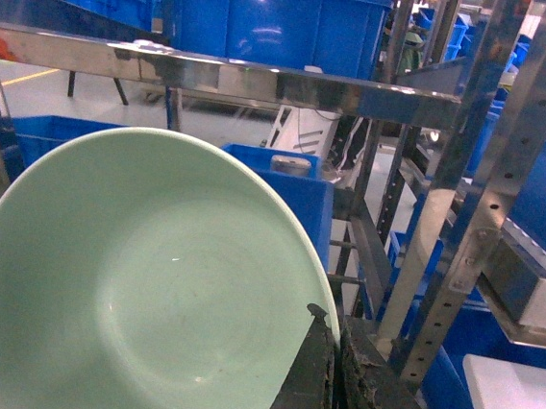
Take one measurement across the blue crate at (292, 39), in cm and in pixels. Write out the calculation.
Real span ≈ 43.3 cm
Endpoints: (171, 39), (380, 39)
Apparent span = 380 − 171 = 209 px
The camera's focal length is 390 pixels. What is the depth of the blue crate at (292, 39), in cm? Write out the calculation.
Distance from the camera = focal length × real span / apparent span = 390 × 43.3 / 209 = 80.8 cm
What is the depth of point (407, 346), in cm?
75.2
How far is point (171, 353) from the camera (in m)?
0.154
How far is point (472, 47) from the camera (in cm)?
44.3
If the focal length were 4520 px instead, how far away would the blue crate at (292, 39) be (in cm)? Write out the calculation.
Distance from the camera = focal length × real span / apparent span = 4520 × 43.3 / 209 = 936.4 cm
